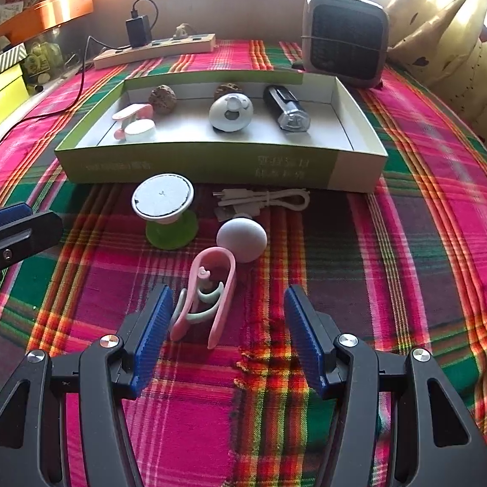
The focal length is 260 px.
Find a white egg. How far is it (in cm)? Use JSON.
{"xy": [241, 238], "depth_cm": 13.1}
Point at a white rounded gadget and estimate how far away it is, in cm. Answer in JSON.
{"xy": [231, 112], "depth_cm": 21.1}
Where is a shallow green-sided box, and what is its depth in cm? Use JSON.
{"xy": [219, 165], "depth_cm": 16.4}
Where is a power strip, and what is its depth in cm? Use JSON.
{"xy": [154, 51], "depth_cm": 41.1}
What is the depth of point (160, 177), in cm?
14.4
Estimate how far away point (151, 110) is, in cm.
23.7
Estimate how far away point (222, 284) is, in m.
0.131
